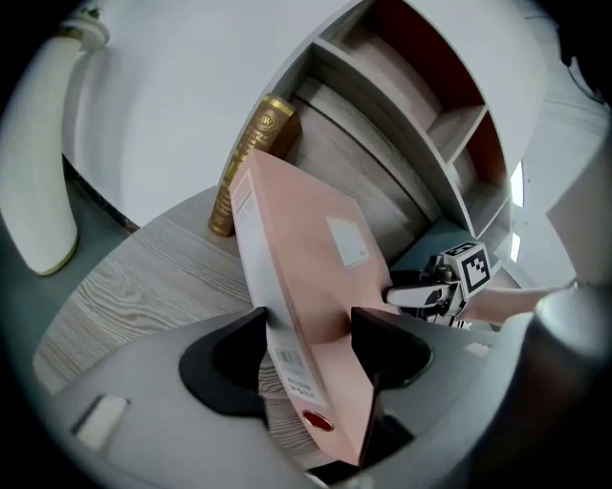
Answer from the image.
please estimate depth for the point at (362, 159)
[m]
0.309 m
please estimate depth for the point at (203, 123)
[m]
0.245 m
please estimate depth for the gold-spined book at (262, 128)
[m]
0.146 m
please estimate depth for the point at (234, 234)
[m]
0.251 m
